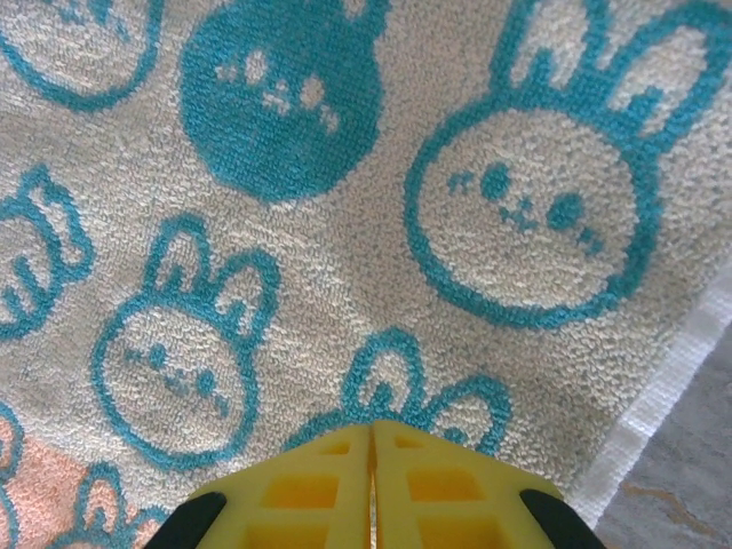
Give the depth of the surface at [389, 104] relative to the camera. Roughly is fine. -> about 0.10 metres
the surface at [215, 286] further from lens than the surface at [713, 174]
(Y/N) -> Y
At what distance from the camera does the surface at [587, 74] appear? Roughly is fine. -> about 0.09 metres
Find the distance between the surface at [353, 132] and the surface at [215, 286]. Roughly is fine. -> about 0.05 metres
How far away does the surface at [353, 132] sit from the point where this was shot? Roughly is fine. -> about 0.10 metres
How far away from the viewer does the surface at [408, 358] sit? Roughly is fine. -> about 0.11 metres
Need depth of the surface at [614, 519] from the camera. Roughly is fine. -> about 0.10 metres
